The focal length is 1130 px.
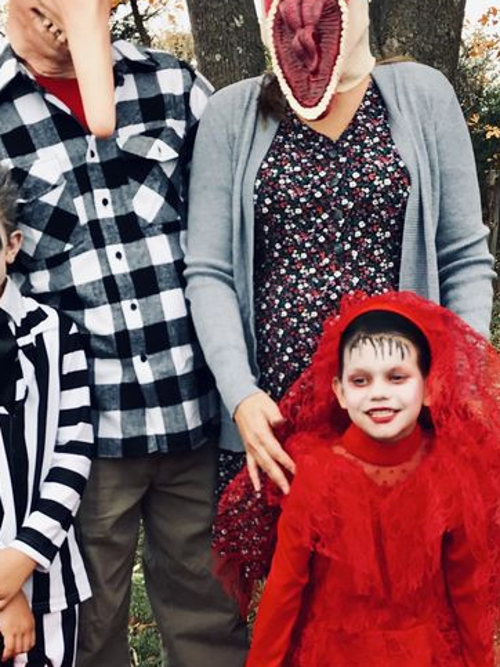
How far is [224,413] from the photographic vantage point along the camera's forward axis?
2557mm

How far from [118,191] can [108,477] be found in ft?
2.11

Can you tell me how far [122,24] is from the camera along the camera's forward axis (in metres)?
13.1

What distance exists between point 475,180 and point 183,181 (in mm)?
651

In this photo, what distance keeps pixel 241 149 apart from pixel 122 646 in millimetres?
1234

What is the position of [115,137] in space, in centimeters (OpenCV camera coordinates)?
(-29, -43, 249)

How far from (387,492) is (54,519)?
2.28ft

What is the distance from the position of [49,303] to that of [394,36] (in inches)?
78.3

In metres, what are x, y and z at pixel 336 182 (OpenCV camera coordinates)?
(0.18, -0.31, 2.35)

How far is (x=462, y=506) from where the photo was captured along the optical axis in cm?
205

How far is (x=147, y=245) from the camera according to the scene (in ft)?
8.23

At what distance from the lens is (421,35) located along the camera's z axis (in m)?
3.95

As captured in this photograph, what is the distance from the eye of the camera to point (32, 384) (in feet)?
7.70

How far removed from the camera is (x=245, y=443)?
7.54 feet

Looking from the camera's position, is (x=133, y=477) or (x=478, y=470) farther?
(x=133, y=477)

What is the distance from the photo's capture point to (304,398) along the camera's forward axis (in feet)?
7.35

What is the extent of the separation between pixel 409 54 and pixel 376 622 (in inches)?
93.0

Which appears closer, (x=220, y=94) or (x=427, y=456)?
(x=427, y=456)

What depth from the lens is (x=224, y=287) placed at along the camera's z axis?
7.84 feet

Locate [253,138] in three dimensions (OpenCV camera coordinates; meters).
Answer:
(0.01, -0.40, 2.40)
